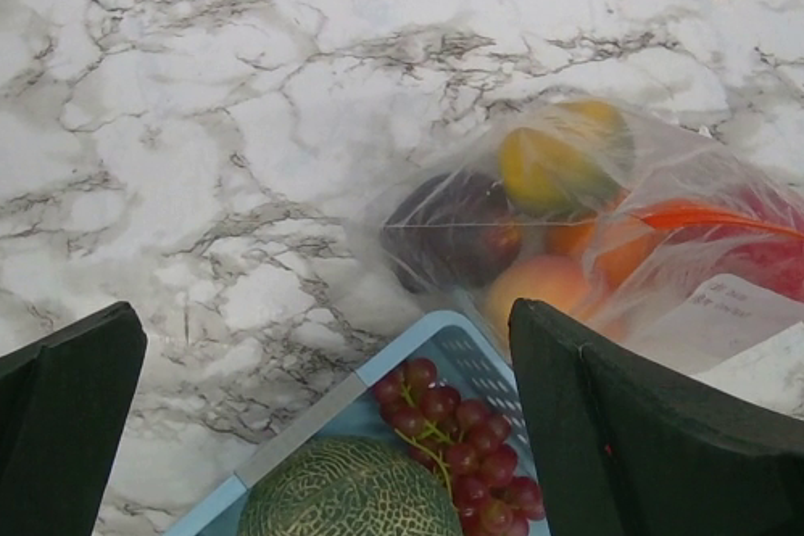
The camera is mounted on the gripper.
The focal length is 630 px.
How far should the end effector advance along its axis to be level with the dark purple fruit @ (453,227)? 16.0 centimeters.
How far should the end effector advance along its axis to be level with the grapes @ (466,451)? 5.6 centimeters.
How far should the end effector advance along its axis to be level with the red apple @ (785,259)? 8.9 centimeters.
Sideways adjustment for the grapes @ (466,451)? Right: 7.2 centimeters.
how far left or right do the fingers have to go to be in line with the red apple @ (785,259) Right: 20.2 centimeters.
Could you estimate how far the melon @ (350,531) is from the fingertips of the gripper? 18.1 centimeters.
